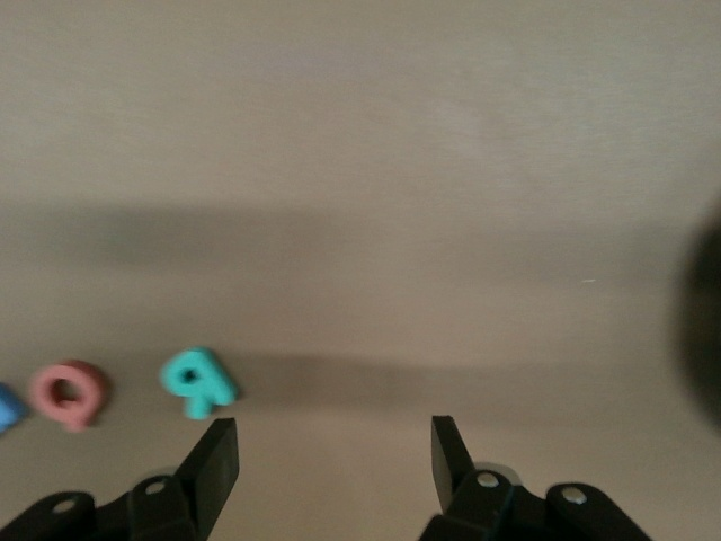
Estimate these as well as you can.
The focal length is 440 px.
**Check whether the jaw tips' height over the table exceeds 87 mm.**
no

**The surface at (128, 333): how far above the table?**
0 mm

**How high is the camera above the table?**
216 mm

